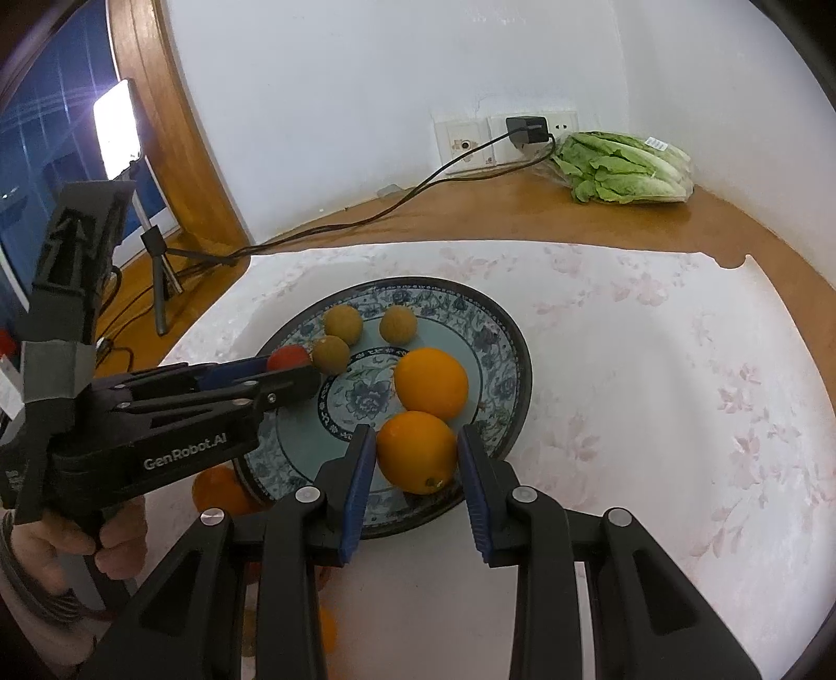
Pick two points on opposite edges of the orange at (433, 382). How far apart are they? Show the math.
Real size ≈ 3.6 cm
Endpoints: (394, 371), (467, 392)
Apparent size = √((467 - 394)² + (392 - 371)²) = 76 px
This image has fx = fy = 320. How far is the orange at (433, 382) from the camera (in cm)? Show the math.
Depth = focal length · real size / apparent size = 320 · 3.6 / 76 = 15.2 cm
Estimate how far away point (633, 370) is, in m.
0.151
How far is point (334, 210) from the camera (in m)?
0.464
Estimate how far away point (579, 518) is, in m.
0.069
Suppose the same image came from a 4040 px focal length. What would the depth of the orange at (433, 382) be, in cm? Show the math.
Depth = focal length · real size / apparent size = 4040 · 3.6 / 76 = 191.4 cm
